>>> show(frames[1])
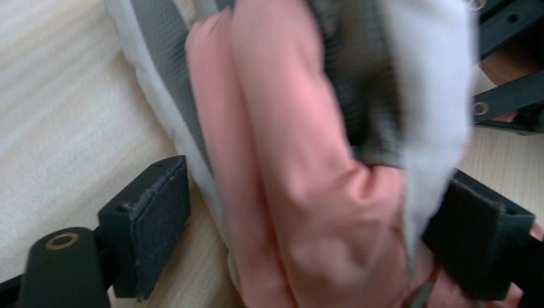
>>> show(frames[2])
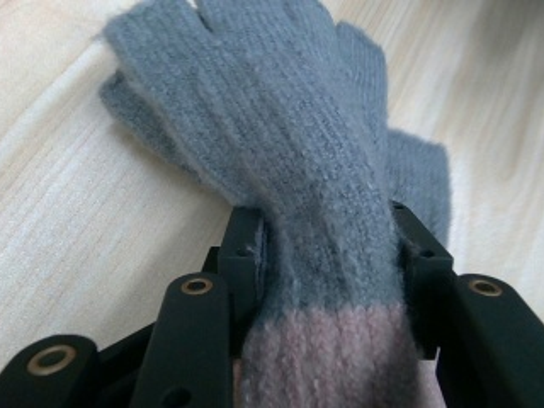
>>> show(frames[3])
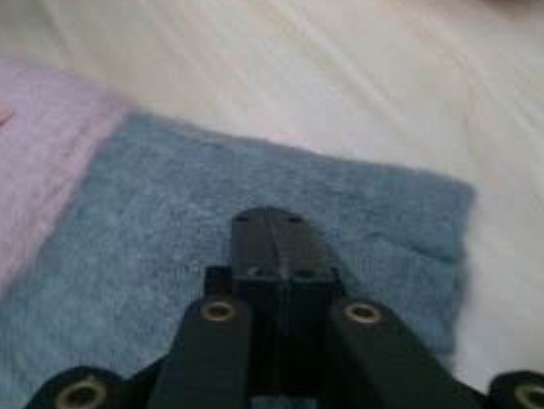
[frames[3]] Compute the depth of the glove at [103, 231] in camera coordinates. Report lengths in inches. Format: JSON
{"value_in": 3.9}
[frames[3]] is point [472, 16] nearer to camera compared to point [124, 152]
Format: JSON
{"value": false}
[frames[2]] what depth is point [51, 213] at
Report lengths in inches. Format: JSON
{"value_in": 4.3}
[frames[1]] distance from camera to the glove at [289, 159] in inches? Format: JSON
{"value_in": 2.7}
